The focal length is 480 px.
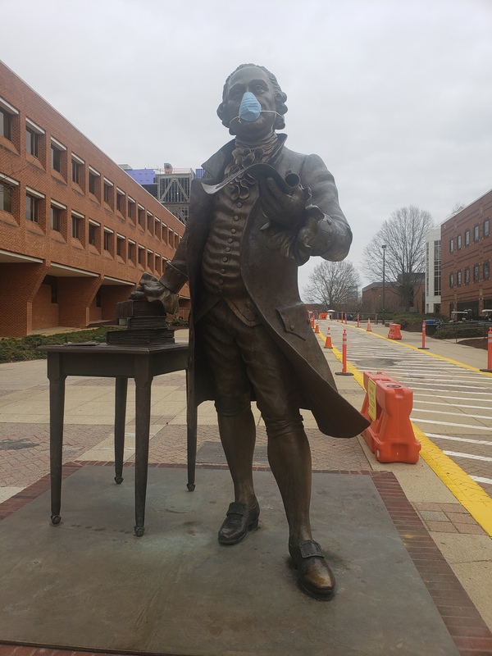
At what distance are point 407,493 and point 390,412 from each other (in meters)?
1.04

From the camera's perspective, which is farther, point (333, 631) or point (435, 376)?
point (435, 376)

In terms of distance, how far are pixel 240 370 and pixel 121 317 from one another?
89cm

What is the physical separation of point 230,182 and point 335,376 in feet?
30.0

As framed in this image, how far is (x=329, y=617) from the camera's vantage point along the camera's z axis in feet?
6.56

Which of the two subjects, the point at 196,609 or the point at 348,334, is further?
the point at 348,334

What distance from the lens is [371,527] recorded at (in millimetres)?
2822

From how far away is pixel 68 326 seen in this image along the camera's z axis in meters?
28.5

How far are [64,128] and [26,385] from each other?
1921 cm

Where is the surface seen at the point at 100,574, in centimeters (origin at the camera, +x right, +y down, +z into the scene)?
(-71, 120, 233)

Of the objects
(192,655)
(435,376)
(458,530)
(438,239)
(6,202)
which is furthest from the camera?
(438,239)

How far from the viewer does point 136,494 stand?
2.76 m

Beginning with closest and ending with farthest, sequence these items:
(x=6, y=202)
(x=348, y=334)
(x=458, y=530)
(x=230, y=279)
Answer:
(x=230, y=279), (x=458, y=530), (x=6, y=202), (x=348, y=334)

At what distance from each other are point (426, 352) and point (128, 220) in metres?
23.2

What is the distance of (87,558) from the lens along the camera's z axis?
2482 mm

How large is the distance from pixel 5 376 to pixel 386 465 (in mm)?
10063

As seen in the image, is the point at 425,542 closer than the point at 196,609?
No

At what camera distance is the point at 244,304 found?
255 centimetres

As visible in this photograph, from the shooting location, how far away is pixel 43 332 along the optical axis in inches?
989

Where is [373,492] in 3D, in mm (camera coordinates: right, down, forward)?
(905, 1167, 3389)

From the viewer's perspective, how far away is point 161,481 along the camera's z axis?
3.65m

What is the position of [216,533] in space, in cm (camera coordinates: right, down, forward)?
(-17, 119, 277)

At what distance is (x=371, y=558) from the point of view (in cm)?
248
